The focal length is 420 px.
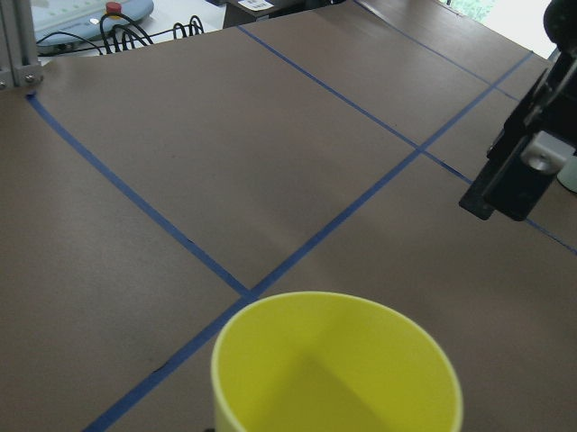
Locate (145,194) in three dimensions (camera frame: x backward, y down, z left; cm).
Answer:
(-43.4, -2.4, 14.8)

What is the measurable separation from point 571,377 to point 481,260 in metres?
0.150

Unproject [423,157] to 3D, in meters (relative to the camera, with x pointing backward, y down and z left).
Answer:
(-0.629, -0.090, -0.202)

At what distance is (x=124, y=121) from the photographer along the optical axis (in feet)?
1.640

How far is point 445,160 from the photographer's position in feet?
2.111

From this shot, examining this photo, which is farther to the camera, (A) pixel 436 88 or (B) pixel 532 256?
(A) pixel 436 88

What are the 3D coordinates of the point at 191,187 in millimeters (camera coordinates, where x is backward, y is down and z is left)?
(-458, -33, 106)

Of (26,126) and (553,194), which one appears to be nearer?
(26,126)

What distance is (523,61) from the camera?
107.2 cm

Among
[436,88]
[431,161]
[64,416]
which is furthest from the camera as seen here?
[436,88]

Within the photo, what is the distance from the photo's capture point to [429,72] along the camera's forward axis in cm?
85.5

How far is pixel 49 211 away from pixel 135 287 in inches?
4.52

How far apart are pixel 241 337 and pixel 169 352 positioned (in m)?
0.204

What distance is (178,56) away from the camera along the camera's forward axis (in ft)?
2.063

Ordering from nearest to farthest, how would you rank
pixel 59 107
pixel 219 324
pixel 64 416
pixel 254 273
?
1. pixel 64 416
2. pixel 219 324
3. pixel 254 273
4. pixel 59 107

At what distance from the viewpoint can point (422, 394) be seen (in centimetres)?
14.5

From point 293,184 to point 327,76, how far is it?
0.989ft

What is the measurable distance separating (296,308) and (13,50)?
1.542 feet

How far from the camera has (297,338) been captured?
16.7 cm

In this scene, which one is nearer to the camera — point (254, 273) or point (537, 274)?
point (254, 273)

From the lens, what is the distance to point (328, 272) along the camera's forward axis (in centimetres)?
43.0

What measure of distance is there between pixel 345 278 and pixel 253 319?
28.4 centimetres

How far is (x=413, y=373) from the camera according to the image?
5.94 inches
